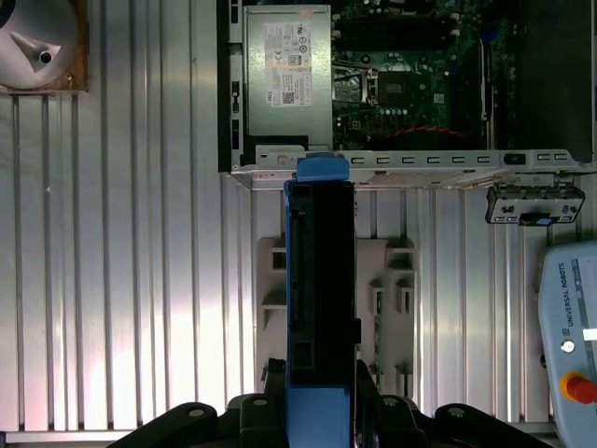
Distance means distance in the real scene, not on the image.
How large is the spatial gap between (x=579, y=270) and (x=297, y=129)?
0.403 meters

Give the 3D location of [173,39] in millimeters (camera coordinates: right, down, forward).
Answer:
(-166, -251, 487)

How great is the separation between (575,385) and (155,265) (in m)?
0.549

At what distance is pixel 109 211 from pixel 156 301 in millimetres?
135

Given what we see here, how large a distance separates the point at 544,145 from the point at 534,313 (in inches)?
9.07

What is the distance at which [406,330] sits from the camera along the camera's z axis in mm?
487

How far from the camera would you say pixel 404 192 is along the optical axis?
0.493m

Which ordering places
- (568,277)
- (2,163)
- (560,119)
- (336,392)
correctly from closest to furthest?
(336,392), (560,119), (568,277), (2,163)

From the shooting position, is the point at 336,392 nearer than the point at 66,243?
Yes

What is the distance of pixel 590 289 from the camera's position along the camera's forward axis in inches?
17.97

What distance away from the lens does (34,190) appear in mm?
488

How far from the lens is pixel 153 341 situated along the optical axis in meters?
0.493

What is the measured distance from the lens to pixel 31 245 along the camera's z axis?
0.489 m

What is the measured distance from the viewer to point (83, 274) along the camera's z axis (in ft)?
1.608

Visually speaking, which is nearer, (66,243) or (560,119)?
(560,119)

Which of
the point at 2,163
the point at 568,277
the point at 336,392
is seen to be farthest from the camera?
the point at 2,163

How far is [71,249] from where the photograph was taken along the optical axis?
0.489m

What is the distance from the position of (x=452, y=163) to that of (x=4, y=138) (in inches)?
21.91

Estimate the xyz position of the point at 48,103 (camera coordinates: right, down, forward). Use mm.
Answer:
(-335, -167, 487)

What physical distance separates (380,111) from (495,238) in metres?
0.230

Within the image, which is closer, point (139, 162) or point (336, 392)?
point (336, 392)

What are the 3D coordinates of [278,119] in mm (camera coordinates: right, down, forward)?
(-18, -98, 330)

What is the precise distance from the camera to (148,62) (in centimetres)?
48.7
